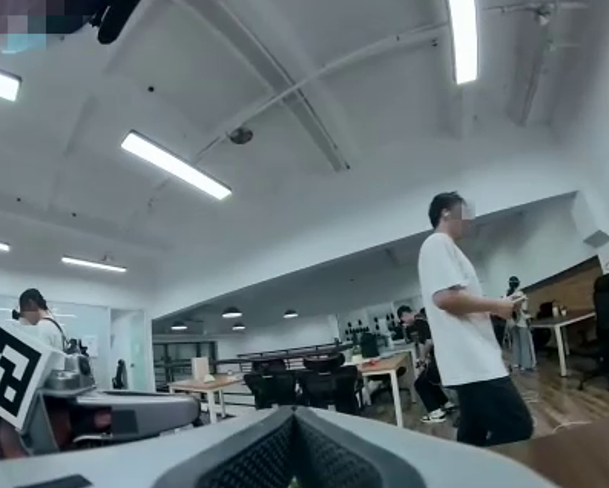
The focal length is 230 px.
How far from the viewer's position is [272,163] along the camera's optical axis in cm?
337.2

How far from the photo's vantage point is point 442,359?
0.887 metres

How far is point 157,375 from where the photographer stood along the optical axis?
410.6 cm

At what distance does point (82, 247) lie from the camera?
385.9 cm

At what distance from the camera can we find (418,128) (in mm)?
2918

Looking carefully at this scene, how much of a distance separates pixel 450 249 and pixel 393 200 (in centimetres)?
216.2

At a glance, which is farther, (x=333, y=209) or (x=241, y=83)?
(x=333, y=209)

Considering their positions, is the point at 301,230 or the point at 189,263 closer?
the point at 301,230

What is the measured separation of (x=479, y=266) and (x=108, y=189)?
721.7 cm

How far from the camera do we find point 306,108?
244.6 cm

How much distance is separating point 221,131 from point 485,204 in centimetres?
330.5

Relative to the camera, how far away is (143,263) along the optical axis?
16.554 ft

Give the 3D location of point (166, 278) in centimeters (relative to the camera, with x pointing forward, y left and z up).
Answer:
(510.2, 339.4, -74.4)

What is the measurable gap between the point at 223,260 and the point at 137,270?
2626 mm

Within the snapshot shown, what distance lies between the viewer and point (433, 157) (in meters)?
2.871

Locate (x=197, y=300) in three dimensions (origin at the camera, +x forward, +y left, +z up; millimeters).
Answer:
(4294, 2183, -1078)

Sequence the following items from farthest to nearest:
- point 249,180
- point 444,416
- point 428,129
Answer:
point 249,180 → point 428,129 → point 444,416

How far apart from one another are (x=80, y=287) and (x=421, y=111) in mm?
6683

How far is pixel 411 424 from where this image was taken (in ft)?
6.495

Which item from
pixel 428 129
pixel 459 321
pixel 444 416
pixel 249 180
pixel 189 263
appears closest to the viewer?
pixel 459 321

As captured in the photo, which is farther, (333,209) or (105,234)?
(105,234)

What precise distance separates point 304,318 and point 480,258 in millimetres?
4148

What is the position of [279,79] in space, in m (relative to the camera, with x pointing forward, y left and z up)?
(2.151, 0.226, 1.662)
